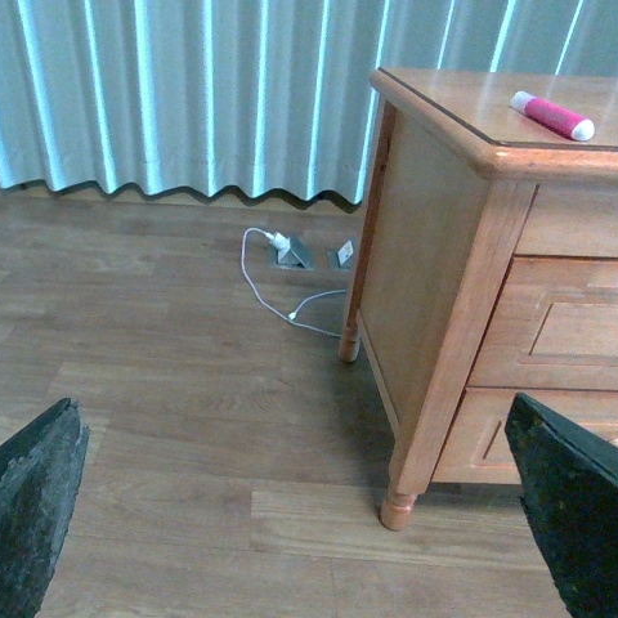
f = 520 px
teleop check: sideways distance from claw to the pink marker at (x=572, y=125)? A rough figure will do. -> Right: 10 inches
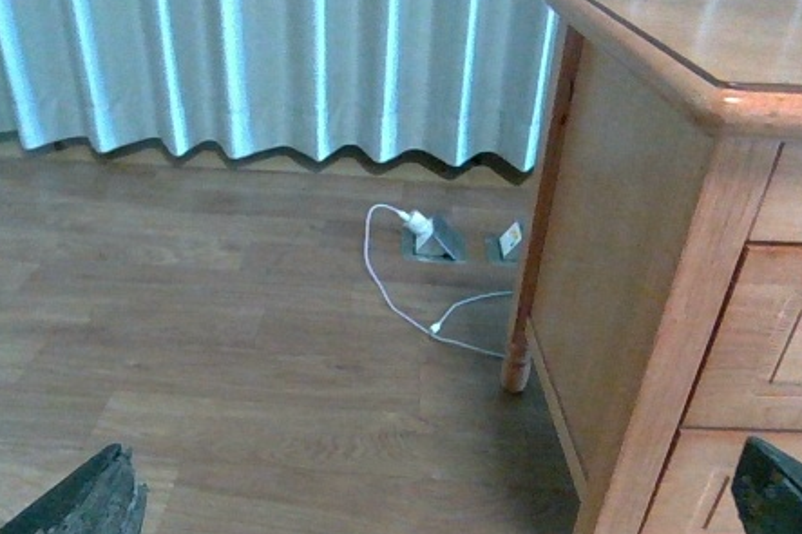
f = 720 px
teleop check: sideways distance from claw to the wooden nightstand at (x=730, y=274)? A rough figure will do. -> Right: 9 inches
